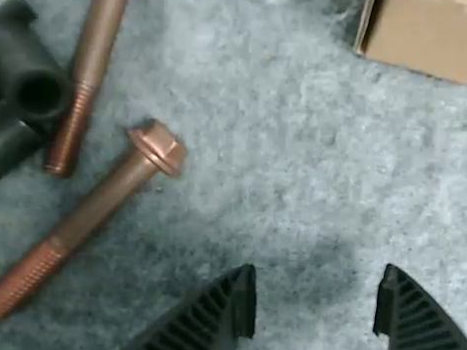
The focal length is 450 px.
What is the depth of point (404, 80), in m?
0.142
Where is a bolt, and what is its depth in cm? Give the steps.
Location: (159, 151)
Endpoints: (3, 277), (174, 137)
Size in the image = sqrt((174 - 3)^2 + (277 - 137)^2) = 221 px
Physical size: about 6.2 cm
Distance from the camera = focal length * physical size / size in the image = 450 * 6.2 / 221 = 12.6 cm
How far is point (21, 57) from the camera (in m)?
0.127
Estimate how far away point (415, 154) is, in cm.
13.8
